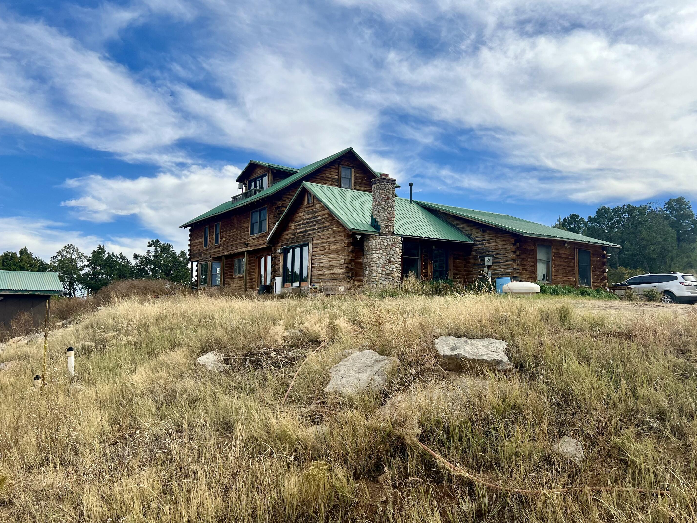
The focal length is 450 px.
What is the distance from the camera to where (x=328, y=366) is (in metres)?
5.91

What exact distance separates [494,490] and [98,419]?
4.48m

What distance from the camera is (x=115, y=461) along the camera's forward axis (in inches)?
167

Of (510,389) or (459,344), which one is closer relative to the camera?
(510,389)

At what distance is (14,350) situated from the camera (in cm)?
1180

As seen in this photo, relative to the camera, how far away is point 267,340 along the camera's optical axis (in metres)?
7.69

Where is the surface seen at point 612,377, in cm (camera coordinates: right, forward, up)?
(270, 461, -118)

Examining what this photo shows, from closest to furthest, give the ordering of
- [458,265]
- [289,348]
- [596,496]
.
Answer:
[596,496] → [289,348] → [458,265]

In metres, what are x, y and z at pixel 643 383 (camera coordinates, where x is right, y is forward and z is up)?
(2.82, 4.31, -1.16)

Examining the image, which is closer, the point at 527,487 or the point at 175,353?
the point at 527,487

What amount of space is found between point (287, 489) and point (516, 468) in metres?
1.76

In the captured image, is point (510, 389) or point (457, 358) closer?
point (510, 389)

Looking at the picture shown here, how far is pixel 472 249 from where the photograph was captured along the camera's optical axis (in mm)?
24129

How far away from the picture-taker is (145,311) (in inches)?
511

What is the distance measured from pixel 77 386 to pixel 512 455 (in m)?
6.36

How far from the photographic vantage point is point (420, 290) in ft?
56.4

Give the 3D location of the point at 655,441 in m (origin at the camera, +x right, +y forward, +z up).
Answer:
(2.42, 3.56, -1.42)

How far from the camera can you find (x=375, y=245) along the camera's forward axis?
19.8 metres

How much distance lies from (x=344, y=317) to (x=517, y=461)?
16.1ft

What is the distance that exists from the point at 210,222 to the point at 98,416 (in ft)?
102

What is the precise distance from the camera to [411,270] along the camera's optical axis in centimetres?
2236

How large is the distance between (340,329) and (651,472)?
483 cm

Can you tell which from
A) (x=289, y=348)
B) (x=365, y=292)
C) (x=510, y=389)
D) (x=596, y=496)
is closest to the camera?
(x=596, y=496)
